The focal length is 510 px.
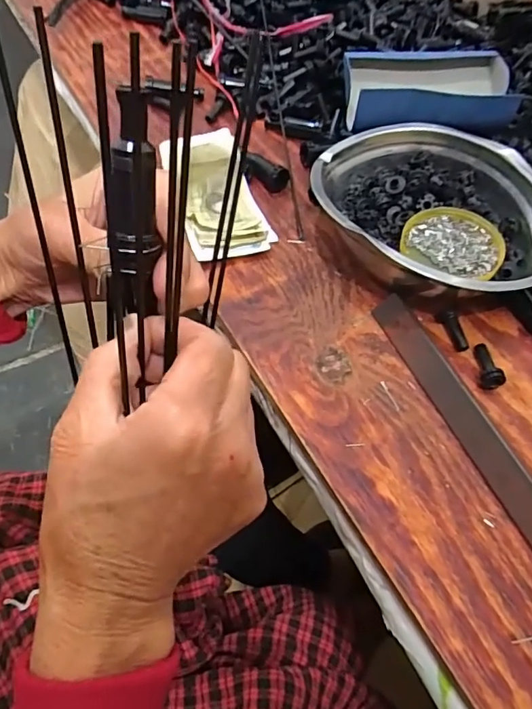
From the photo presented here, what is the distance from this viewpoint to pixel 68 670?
17.6cm

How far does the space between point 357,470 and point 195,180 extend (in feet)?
1.010

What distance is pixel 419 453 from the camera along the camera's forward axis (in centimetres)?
37.5

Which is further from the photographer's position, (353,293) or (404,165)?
(404,165)

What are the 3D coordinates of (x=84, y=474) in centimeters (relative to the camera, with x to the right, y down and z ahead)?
(-6.7, 4.5, 18.9)

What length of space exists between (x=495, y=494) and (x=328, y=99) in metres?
0.455

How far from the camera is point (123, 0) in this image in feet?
2.344

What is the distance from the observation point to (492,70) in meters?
0.566

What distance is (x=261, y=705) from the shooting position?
0.406 meters

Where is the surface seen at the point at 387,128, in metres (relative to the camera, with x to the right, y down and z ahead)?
(0.118, -0.221, 0.499)

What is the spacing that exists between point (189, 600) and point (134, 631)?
29.3 centimetres

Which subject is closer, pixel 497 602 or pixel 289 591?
pixel 497 602

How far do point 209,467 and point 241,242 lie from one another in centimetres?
30.8

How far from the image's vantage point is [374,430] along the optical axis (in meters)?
0.382

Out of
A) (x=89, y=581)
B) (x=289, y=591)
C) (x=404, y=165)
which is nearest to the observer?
(x=89, y=581)

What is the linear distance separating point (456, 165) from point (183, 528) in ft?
1.484

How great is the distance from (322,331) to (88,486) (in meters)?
0.277

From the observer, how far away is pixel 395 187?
491mm

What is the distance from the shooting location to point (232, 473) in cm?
19.7

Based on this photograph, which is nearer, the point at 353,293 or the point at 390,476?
the point at 390,476

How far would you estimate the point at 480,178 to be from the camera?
19.47 inches

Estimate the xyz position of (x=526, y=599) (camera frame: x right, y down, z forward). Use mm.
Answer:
(166, 156, 325)

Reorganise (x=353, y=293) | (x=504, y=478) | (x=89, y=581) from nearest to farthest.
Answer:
(x=89, y=581), (x=504, y=478), (x=353, y=293)
